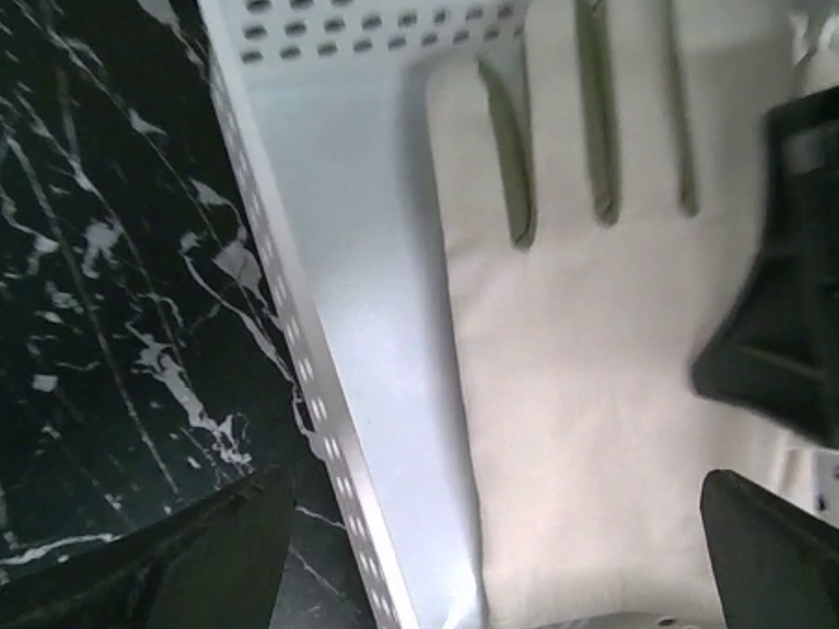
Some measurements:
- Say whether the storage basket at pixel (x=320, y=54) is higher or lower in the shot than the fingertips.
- higher
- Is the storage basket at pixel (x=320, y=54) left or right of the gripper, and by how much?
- left: 2.7 inches
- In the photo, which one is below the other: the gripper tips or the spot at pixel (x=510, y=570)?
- the spot at pixel (x=510, y=570)
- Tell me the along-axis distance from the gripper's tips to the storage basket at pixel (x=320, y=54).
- 7.6 inches
